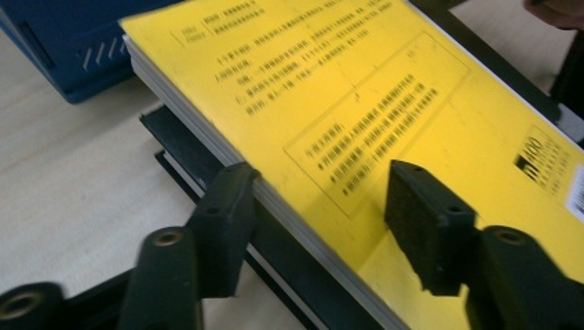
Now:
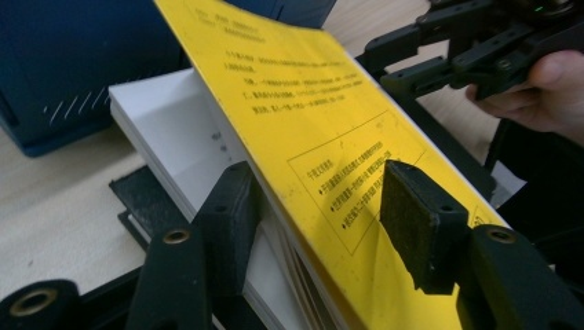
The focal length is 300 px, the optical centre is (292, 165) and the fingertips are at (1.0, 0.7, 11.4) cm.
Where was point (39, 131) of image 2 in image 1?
[76, 76]
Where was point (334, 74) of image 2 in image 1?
[354, 6]
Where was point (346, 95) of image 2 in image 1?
[370, 28]
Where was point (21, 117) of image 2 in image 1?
[56, 59]
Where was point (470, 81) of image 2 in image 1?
out of view
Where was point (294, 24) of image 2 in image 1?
out of view
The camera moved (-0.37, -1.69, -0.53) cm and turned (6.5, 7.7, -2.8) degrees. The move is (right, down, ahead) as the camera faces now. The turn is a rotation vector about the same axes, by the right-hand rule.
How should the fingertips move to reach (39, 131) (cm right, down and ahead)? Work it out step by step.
Same point in image 1: (76, 76)
Lens distortion: small
Without the rotation = (76, 76) rotated by (-6.5, -7.7, 2.8) degrees = (21, 92)
Parallax in y = 92 - 131 = -39 px
Pixels from centre = 92 - 165 = -73 px
Depth = (focal length × move down - pixels from centre × move ahead) / parallax = (300 × (-1.69) - (-73) × (-0.53)) / (-39) = (-507 - 38.69) / (-39) = -545.69 / (-39) = 14.0 cm
Right of the camera ≈ -12.0 cm
Down from the camera ≈ -1.6 cm
From the fingertips = (right, down, depth) - fingertips = (-12.0, -1.6, 14.0) - (1.0, 0.7, 11.4) = (-13.0, -2.3, 2.6) cm
If I closed now, would that point be between the fingertips? no
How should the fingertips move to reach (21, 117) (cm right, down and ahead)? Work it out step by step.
Same point in image 1: (56, 59)
Lens distortion: small
Without the rotation = (56, 59) rotated by (-6.5, -7.7, 2.8) degrees = (-1, 72)
Parallax in y = 72 - 117 = -45 px
Pixels from centre = 72 - 165 = -93 px
Depth = (focal length × move down - pixels from centre × move ahead) / parallax = (300 × (-1.69) - (-93) × (-0.53)) / (-45) = (-507 - 49.29) / (-45) = -556.29 / (-45) = 12.4 cm
Right of the camera = (x - centre x) × depth / focal length = (21 - 292) × 12.4 / 300 = -11.2 cm
Down from the camera = (y - centre y) × depth / focal length = (117 - 165) × 12.4 / 300 = -2.0 cm
From the fingertips = (right, down, depth) - fingertips = (-11.2, -2.0, 12.4) - (1.0, 0.7, 11.4) = (-12.2, -2.7, 1.0) cm
If I closed now, would that point be between the fingertips? no
